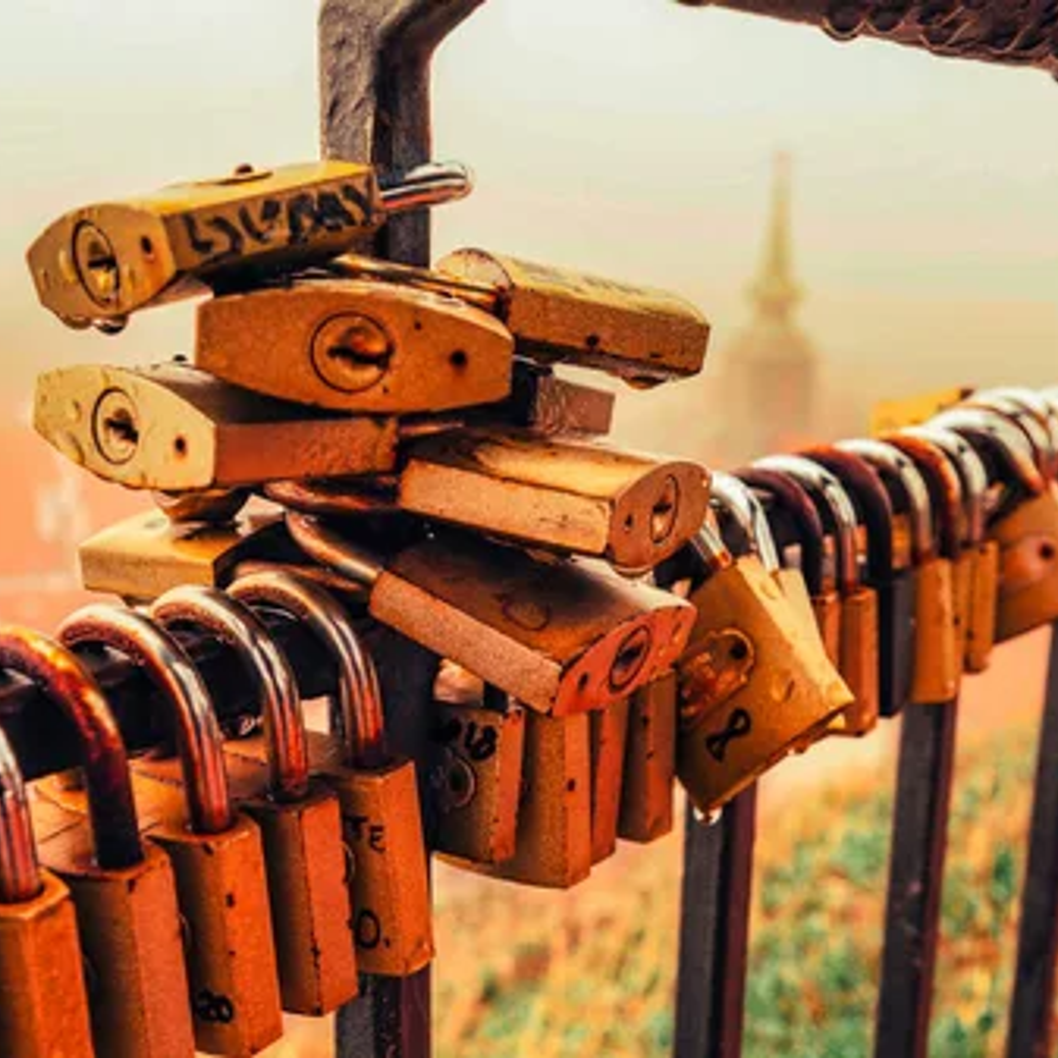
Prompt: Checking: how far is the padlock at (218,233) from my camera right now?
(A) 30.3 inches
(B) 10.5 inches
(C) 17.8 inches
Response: (B)

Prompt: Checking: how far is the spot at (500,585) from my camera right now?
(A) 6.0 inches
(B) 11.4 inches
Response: (B)

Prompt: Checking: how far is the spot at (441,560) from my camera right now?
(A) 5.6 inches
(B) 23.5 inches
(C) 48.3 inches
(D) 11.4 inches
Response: (D)

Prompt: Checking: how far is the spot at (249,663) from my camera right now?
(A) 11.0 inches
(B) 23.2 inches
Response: (A)

